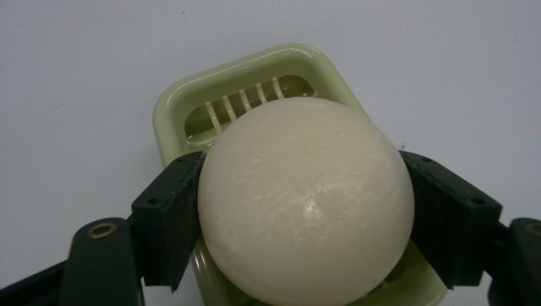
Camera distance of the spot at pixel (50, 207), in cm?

The spot at pixel (50, 207) lies at roughly 13.7 centimetres from the camera.

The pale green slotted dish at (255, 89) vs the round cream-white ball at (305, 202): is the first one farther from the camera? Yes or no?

yes

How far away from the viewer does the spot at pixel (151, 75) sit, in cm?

The spot at pixel (151, 75) has a depth from the camera of 16.8 centimetres.

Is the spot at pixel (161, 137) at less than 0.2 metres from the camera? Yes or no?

yes

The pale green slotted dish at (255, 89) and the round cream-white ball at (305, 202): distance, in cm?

The 3D distance between the pale green slotted dish at (255, 89) and the round cream-white ball at (305, 202) comes to 8.2 centimetres.

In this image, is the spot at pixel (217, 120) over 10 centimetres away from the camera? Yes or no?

yes

